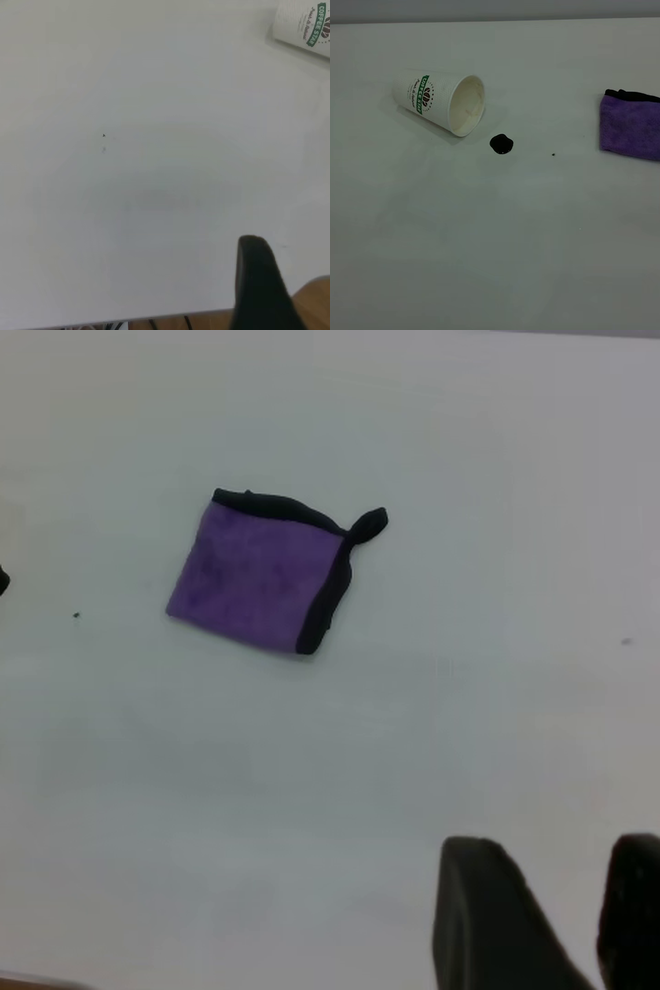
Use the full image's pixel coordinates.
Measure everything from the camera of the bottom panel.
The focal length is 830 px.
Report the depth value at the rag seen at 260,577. It's about 59.3 cm away.
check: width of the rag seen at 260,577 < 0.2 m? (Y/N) Y
